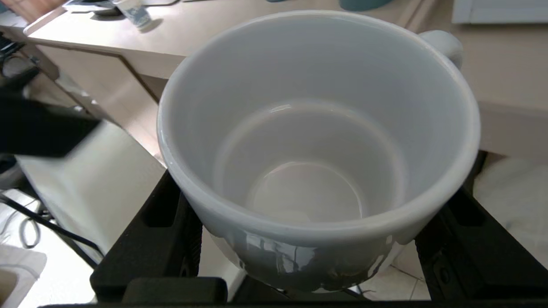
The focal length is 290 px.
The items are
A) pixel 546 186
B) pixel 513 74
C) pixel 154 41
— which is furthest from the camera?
pixel 154 41

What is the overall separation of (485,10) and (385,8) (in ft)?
0.57

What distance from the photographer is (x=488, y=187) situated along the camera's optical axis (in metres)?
0.57

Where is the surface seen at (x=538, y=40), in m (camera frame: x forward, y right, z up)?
(0.348, 0.327, 0.141)

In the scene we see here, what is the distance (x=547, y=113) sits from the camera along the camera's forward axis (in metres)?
0.30

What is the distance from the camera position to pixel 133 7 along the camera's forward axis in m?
0.83

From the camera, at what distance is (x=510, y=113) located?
1.039 ft

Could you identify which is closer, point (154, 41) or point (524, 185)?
point (524, 185)

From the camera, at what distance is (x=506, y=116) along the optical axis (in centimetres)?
32.3

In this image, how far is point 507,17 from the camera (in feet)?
1.17

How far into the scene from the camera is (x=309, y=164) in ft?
0.46

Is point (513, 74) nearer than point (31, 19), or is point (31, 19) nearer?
point (513, 74)

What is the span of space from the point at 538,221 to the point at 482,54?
15.67 inches

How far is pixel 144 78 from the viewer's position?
2.975 feet

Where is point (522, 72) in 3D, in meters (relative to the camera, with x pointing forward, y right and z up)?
(0.331, 0.293, 0.096)

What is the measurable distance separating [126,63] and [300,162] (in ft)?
2.97
